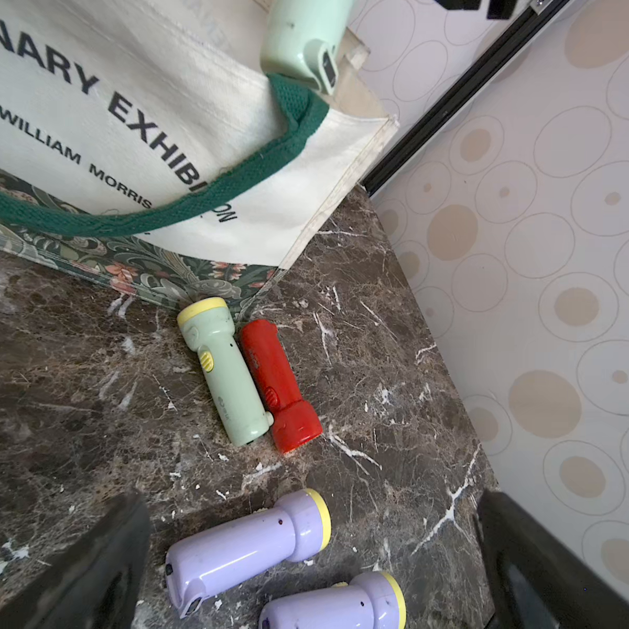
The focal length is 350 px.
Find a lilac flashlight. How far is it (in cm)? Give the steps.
Position in the image: (213, 560)
Edges: (167, 586), (327, 509)
Size in the image = √((327 − 167)² + (586 − 509)²) = 178 px
Actual size ≈ 12.1 cm
Distance = focal length × actual size / size in the image = 350 × 12.1 / 178 = 23.8 cm
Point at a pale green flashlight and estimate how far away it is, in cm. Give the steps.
Position in the image: (203, 320)
Edges: (196, 301), (257, 438)
Size in the image = √((257 − 196)² + (438 − 301)²) = 150 px
Actual size ≈ 11.9 cm
Distance = focal length × actual size / size in the image = 350 × 11.9 / 150 = 27.8 cm
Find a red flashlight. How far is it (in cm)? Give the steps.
Position in the image: (297, 426)
Edges: (249, 323), (302, 444)
Size in the image = √((302 − 249)² + (444 − 323)²) = 132 px
Actual size ≈ 11.8 cm
Distance = focal length × actual size / size in the image = 350 × 11.8 / 132 = 31.3 cm
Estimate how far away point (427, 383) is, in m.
0.56
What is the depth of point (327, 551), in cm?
32.1
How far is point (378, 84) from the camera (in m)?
0.64
